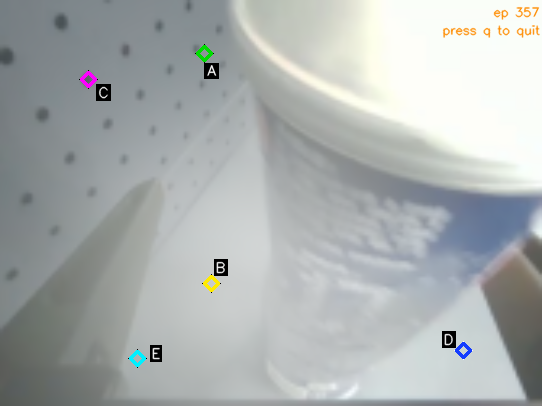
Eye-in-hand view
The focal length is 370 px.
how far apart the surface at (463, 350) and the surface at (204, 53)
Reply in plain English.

Close to 240 mm.

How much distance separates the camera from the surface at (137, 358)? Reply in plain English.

Somewhere near 213 mm.

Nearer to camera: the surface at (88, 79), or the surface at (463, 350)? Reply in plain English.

the surface at (88, 79)

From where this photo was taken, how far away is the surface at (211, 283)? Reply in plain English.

Approximately 240 mm.

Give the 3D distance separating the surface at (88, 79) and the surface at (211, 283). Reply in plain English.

About 138 mm.

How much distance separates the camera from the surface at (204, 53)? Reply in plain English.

About 236 mm.

